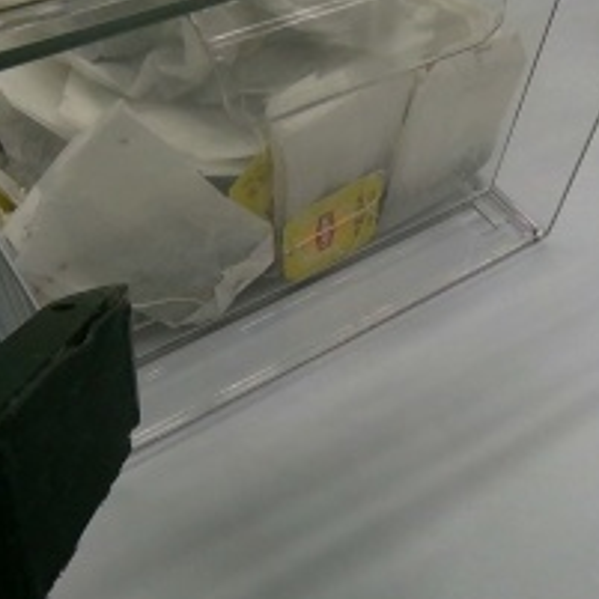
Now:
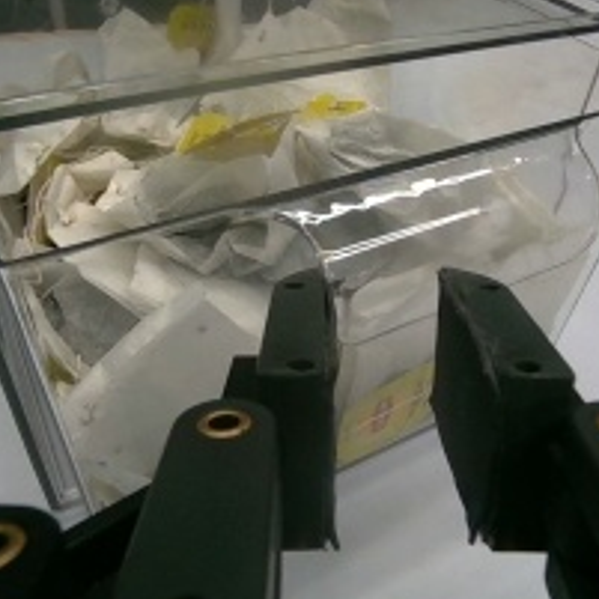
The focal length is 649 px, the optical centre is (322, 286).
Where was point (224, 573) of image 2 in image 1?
on the gripper
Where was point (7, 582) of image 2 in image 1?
on the gripper
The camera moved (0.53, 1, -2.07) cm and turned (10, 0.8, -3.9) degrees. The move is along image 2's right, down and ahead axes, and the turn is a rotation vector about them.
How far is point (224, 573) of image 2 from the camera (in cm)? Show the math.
Same point in image 1: it moves with the camera, so can't triangulate
Depth by eye ≈ 5.1 cm
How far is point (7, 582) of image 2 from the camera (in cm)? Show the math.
Same point in image 1: it moves with the camera, so can't triangulate
Depth by eye ≈ 5.2 cm
